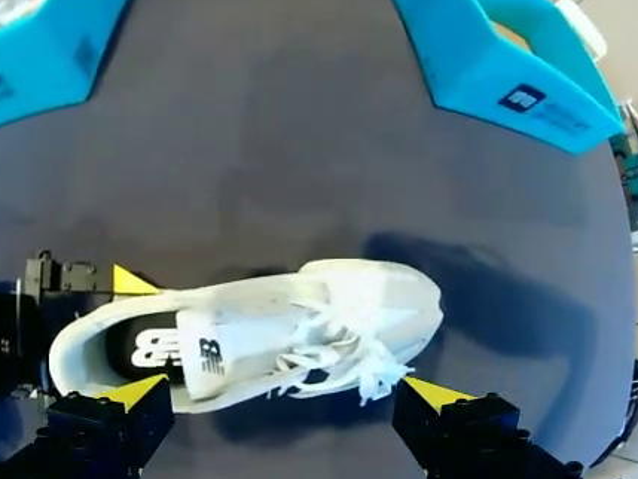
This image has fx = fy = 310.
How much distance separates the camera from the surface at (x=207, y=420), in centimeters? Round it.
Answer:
23
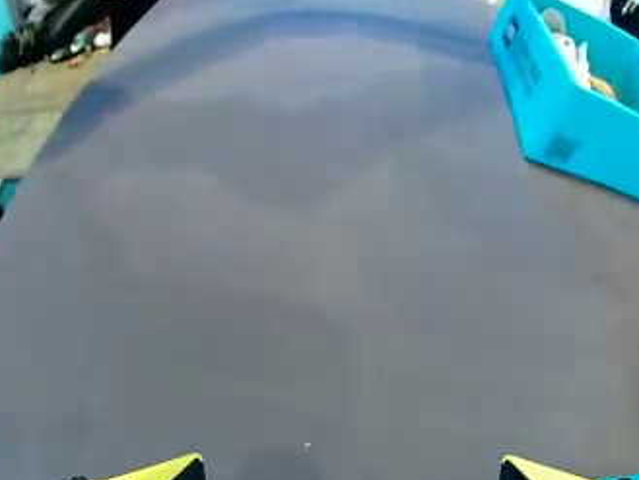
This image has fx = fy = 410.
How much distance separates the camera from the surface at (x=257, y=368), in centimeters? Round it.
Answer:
33
